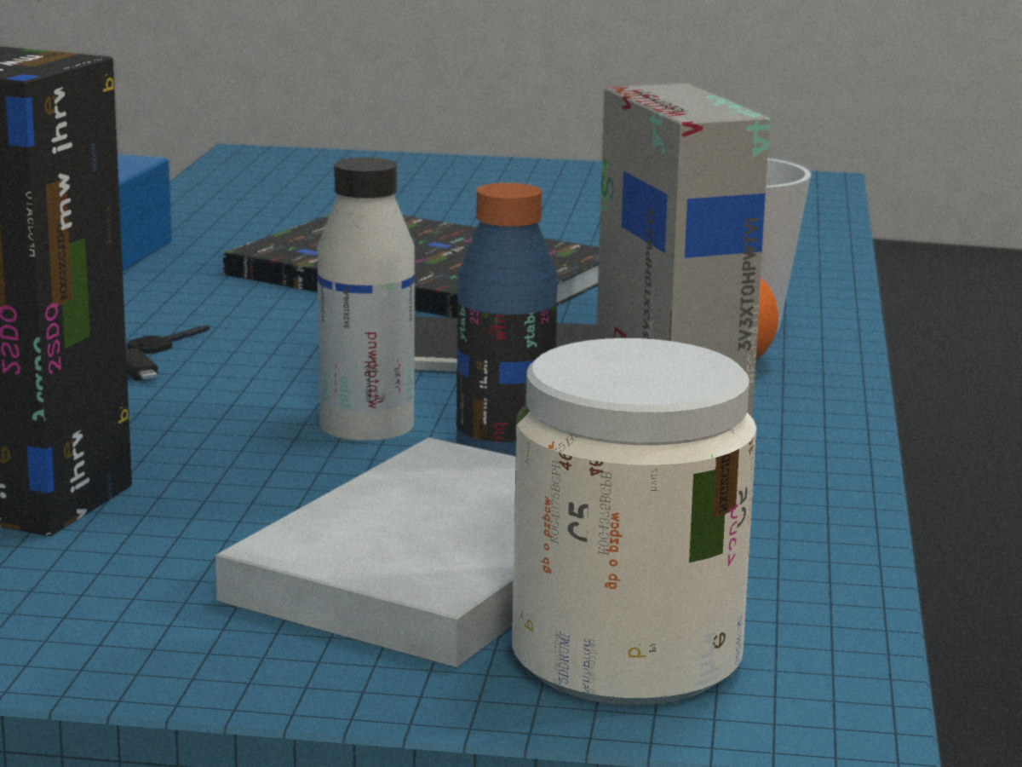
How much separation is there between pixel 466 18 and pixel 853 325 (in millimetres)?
2884

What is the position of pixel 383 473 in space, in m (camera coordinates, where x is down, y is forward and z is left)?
(0.039, 0.907, 0.056)

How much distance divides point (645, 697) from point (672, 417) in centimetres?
10.5

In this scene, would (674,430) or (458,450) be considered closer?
(674,430)

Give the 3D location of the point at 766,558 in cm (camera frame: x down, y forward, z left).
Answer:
(7.4, 87.9, -10.8)

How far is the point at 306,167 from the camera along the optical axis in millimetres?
1565

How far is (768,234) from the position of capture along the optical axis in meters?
1.148

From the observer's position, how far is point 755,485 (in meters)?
0.959

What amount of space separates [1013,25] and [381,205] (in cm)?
300.6

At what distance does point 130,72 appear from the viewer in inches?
164.77

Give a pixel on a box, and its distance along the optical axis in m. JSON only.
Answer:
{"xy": [392, 556], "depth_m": 0.822}

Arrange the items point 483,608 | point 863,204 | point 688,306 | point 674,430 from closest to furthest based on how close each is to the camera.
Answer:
point 674,430 → point 483,608 → point 688,306 → point 863,204

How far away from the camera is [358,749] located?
0.724 meters

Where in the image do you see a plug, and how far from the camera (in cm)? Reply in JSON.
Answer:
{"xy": [140, 366], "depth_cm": 108.4}

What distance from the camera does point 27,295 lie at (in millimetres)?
854

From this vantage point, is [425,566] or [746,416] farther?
[425,566]

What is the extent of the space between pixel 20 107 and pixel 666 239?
27.6cm

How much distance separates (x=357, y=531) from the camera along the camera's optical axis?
33.26 inches

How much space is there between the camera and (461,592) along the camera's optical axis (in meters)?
0.790
